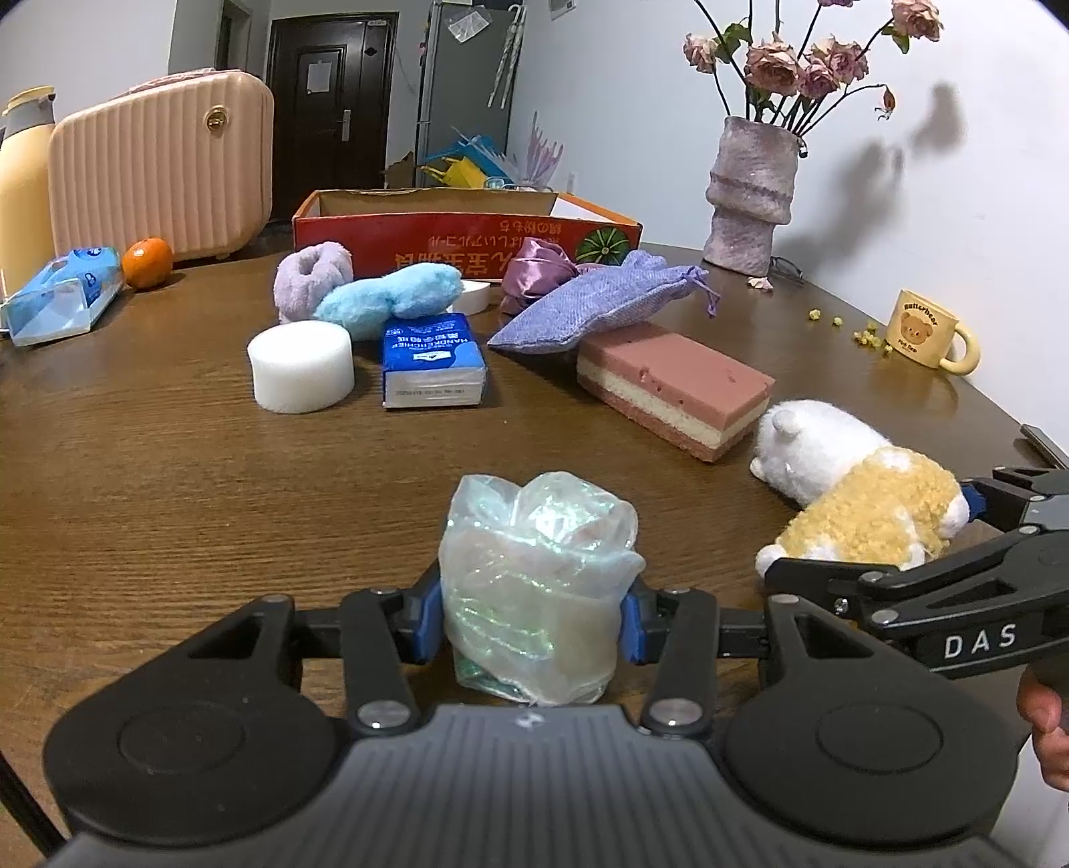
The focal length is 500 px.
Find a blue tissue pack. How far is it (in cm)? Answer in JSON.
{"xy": [432, 360], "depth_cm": 25.1}
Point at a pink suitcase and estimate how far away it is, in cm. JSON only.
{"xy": [172, 161], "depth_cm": 38.6}
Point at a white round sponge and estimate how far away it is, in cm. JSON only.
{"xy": [302, 362], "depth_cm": 23.3}
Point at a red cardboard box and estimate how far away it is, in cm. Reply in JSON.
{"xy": [473, 230], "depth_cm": 40.6}
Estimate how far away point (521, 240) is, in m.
0.425
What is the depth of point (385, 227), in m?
0.378
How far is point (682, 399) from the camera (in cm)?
24.6
